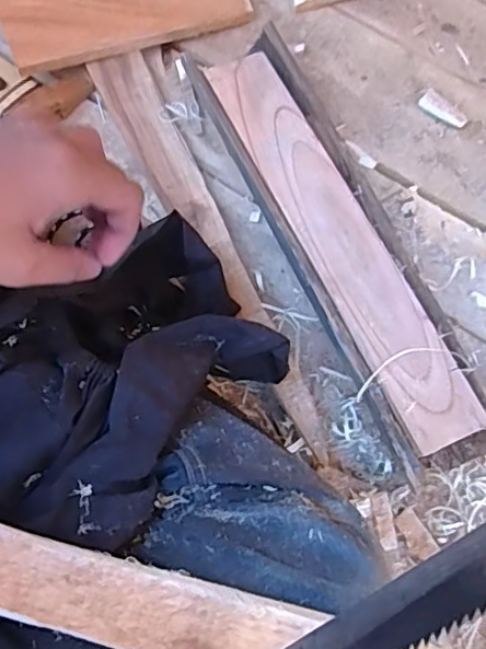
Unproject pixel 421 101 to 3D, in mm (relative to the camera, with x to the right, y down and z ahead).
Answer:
(170, -214, 630)

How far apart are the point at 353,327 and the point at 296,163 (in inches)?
6.06

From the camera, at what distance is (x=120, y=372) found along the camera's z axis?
0.383 meters

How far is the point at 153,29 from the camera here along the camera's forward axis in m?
0.607

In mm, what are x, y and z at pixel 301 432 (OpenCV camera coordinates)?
(48, 94, 521)

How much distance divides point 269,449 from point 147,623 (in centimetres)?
13.5

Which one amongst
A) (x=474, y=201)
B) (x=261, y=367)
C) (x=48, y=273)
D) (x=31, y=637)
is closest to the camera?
(x=48, y=273)

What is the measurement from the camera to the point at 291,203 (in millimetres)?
540

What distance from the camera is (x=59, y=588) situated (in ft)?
1.007

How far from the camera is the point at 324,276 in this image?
52.2 centimetres

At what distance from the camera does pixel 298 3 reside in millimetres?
647

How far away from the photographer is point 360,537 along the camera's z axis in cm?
35.8

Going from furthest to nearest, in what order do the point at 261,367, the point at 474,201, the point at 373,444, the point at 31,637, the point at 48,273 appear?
the point at 474,201
the point at 373,444
the point at 261,367
the point at 31,637
the point at 48,273

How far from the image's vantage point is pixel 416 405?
493mm

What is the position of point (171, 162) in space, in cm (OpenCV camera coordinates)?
(-7.0, -15.0, 58.0)

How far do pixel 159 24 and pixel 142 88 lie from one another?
0.211 ft

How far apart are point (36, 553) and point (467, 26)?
0.647 m

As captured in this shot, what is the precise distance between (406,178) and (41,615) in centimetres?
50.3

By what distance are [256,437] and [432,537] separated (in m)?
0.213

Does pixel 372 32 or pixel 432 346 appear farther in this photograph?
pixel 372 32

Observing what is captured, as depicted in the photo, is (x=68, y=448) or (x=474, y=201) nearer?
(x=68, y=448)

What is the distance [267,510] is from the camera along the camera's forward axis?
0.347 meters

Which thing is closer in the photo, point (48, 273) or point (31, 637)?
point (48, 273)
